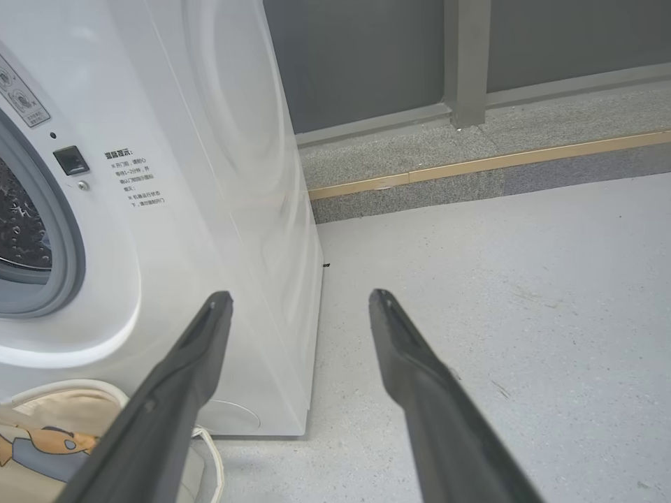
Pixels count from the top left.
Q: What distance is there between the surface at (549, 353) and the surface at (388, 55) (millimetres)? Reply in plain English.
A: Between the surface at (549, 353) and the surface at (388, 55), the distance is 908 mm.
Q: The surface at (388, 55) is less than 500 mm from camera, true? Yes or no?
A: No
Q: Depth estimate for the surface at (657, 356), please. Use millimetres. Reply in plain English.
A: The surface at (657, 356) has a depth from the camera of 556 mm.
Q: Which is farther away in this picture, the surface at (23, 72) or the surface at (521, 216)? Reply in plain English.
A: Of the surface at (23, 72) and the surface at (521, 216), the camera is farther from the surface at (521, 216).
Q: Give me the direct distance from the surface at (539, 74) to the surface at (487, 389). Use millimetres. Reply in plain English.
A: The direct distance between the surface at (539, 74) and the surface at (487, 389) works out to 1003 mm.
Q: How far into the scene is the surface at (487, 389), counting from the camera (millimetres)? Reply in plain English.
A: From the look of it, the surface at (487, 389) is 560 mm from the camera.
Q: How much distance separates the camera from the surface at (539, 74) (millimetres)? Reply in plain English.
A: From the look of it, the surface at (539, 74) is 1092 mm from the camera.
